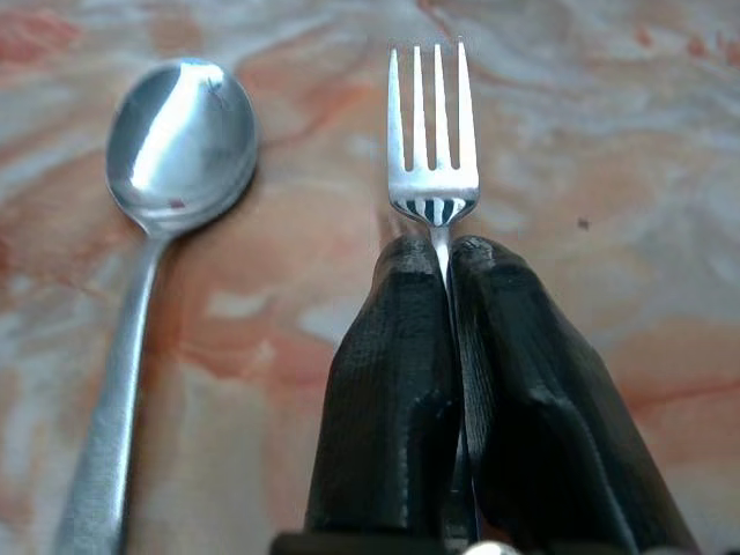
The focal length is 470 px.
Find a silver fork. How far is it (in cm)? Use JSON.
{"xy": [435, 197], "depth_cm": 13.4}
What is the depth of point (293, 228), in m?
0.127
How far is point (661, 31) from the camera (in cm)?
22.6
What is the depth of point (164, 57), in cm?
17.9
